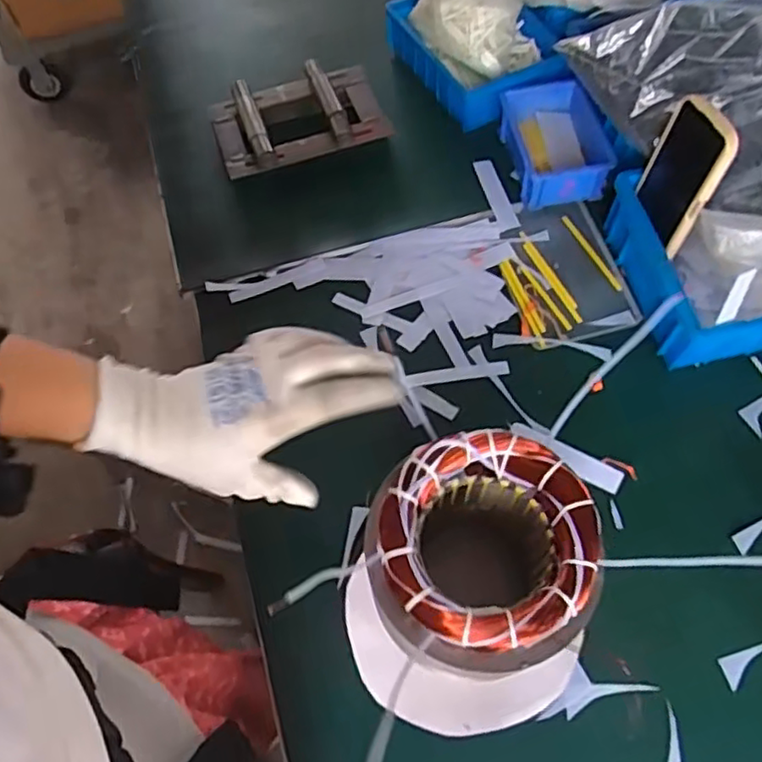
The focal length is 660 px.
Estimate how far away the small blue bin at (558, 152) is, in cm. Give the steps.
Opposite edges: (536, 85), (575, 202)
True span ≈ 14.0 cm
Span in pixels = √((575 − 536)² + (202 − 85)²) = 123 px
Distance = focal length × true span ÷ span in pixels = 660 × 14.0 ÷ 123 = 75.1 cm
